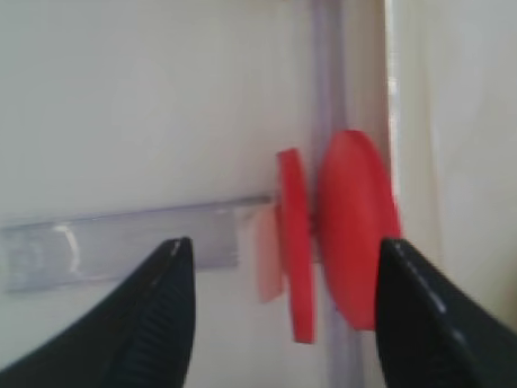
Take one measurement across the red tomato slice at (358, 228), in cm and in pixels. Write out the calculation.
True span ≈ 7.7 cm
Opposite edges: (345, 131), (373, 328)
Span in the image = √((373 − 345)² + (328 − 131)²) = 199 px
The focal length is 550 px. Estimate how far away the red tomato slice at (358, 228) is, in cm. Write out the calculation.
Distance = focal length × true span ÷ span in the image = 550 × 7.7 ÷ 199 = 21.3 cm
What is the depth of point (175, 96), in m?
0.27
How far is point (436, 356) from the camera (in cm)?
8.1
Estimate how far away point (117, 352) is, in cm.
7.4
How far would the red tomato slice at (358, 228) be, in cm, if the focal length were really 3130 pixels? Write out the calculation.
Distance = focal length × true span ÷ span in the image = 3130 × 7.7 ÷ 199 = 121.1 cm
